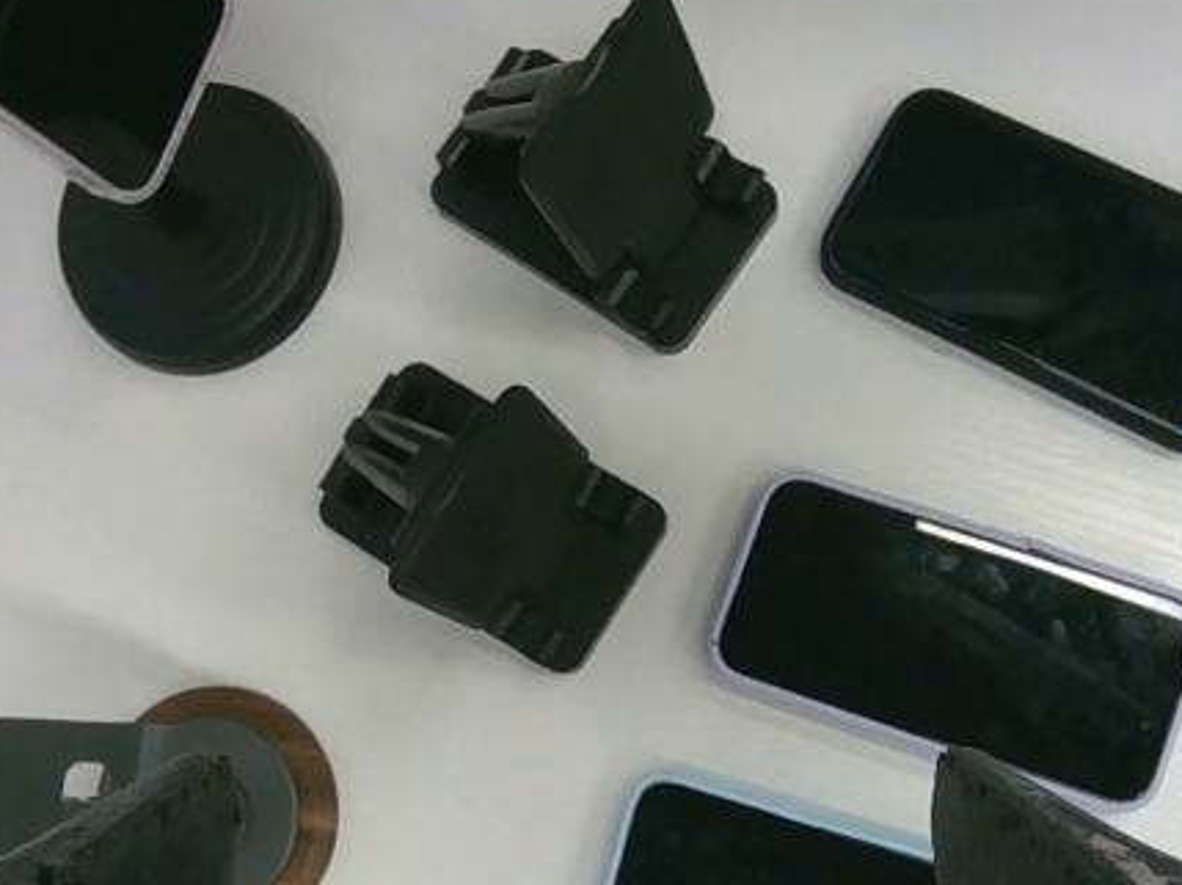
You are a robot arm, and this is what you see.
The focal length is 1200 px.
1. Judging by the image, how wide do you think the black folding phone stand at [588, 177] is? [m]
0.106 meters, roughly.
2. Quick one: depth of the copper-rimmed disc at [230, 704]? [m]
It's 0.439 meters away.
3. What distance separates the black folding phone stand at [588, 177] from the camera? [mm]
356 millimeters.
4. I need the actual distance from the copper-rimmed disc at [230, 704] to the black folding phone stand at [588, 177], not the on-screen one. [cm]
~22.6 centimeters
